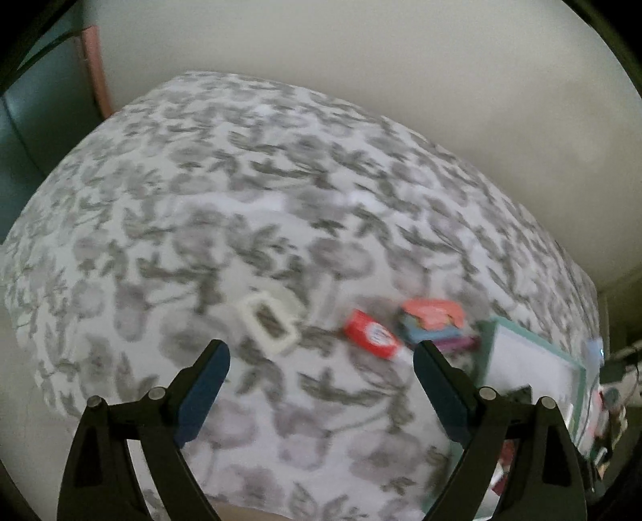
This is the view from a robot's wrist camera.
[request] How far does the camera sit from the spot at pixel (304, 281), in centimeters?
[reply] 24.0 centimeters.
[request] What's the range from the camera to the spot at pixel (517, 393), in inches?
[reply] 7.4 inches.
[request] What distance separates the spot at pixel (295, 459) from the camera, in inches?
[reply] 6.7 inches.
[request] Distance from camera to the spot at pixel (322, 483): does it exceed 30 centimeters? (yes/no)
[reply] No.
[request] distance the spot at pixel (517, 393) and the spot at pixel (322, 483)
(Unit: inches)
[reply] 9.0 inches.
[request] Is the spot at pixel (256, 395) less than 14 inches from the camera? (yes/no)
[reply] Yes.
